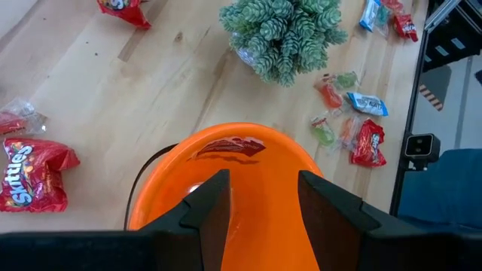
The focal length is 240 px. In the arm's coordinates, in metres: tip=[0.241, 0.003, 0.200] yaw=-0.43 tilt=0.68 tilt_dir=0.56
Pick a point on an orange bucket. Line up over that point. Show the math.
Orange bucket: at (245, 147)
Spot straight below the gripper: (184, 184)
Gap right in the picture ≈ 0.039 m
Gap up in the picture ≈ 0.033 m
Picture right, in the arm's axes = (cos(yaw), sin(yaw)) = (cos(-0.43), sin(-0.43)) = (0.909, -0.417)
Picture up, in the arm's axes = (-sin(yaw), cos(yaw)) = (0.417, 0.909)
Move = gap right × picture right + gap up × picture up = 0.039 × (0.909, -0.417) + 0.033 × (0.417, 0.909) = (0.049, 0.014) m
Target = tip + move = (0.241, 0.003) + (0.049, 0.014) = (0.290, 0.017) m
Length of the move = √(0.049² + 0.014²) = 0.051 m
Lined up already (within 0.02 m)? 0.051 ≥ 0.02, so no
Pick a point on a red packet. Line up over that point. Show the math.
Red packet: at (128, 12)
Spot straight below the gripper: (184, 184)
Gap right in the picture ≈ -0.077 m
Gap up in the picture ≈ 0.197 m
Picture right, in the arm's axes = (cos(yaw), sin(yaw)) = (cos(-0.43), sin(-0.43)) = (0.909, -0.417)
Picture up, in the arm's axes = (-sin(yaw), cos(yaw)) = (0.417, 0.909)
Move = gap right × picture right + gap up × picture up = -0.077 × (0.909, -0.417) + 0.197 × (0.417, 0.909) = (0.012, 0.211) m
Target = tip + move = (0.241, 0.003) + (0.012, 0.211) = (0.253, 0.214) m
Length of the move = √(0.012² + 0.211²) = 0.211 m
Lined up already (within 0.02 m)? 0.211 ≥ 0.02, so no
